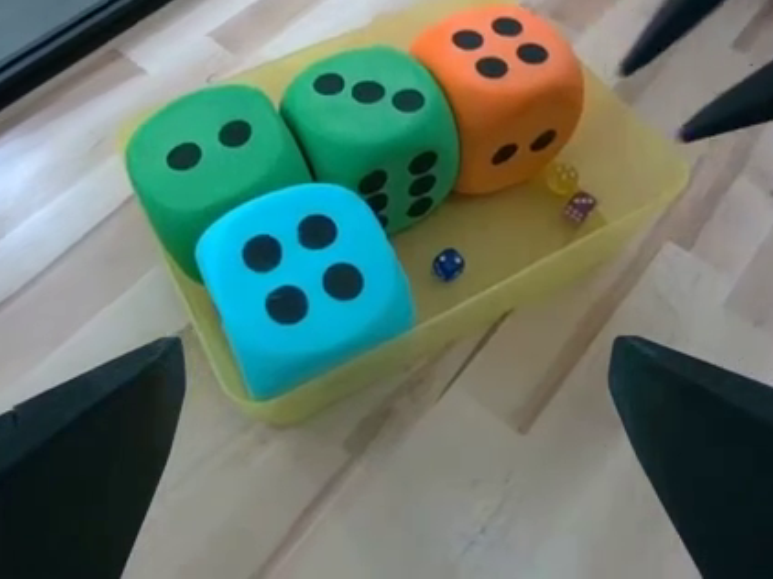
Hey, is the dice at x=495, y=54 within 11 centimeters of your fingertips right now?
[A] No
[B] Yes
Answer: [A] No
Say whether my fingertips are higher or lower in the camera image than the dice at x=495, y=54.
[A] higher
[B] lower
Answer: [B] lower
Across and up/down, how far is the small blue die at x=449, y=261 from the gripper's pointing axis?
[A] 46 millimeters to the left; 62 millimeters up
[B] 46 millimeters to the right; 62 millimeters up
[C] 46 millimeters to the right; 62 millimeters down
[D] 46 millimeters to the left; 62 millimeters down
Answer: [C] 46 millimeters to the right; 62 millimeters down
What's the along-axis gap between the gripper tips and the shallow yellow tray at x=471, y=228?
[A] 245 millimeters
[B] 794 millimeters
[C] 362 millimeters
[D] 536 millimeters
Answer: [A] 245 millimeters
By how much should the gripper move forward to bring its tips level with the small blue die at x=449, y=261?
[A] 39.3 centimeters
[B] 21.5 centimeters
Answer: [B] 21.5 centimeters
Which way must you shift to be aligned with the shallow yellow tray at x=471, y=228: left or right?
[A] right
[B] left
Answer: [A] right
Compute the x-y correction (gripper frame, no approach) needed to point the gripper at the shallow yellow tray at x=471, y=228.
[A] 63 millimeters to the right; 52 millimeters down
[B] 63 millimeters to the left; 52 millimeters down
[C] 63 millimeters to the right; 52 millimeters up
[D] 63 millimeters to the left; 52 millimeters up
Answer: [A] 63 millimeters to the right; 52 millimeters down
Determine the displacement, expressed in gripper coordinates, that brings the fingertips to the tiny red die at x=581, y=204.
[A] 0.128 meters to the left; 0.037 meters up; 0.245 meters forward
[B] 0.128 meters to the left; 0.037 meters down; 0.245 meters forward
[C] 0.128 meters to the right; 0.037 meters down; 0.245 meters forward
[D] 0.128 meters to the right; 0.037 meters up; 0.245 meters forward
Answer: [C] 0.128 meters to the right; 0.037 meters down; 0.245 meters forward
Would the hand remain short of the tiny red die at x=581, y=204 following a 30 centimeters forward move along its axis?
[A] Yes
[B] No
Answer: [B] No
